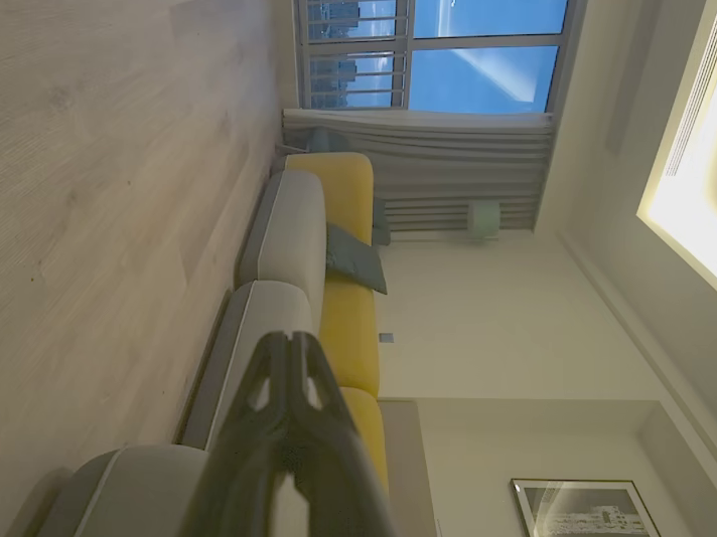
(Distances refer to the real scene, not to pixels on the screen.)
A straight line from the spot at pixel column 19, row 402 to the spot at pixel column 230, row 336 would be 3.5 feet long.
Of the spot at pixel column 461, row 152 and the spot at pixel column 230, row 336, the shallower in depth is the spot at pixel column 230, row 336.
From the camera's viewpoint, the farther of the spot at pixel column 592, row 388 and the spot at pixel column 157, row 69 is the spot at pixel column 592, row 388.
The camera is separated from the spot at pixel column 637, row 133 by 11.6 feet.
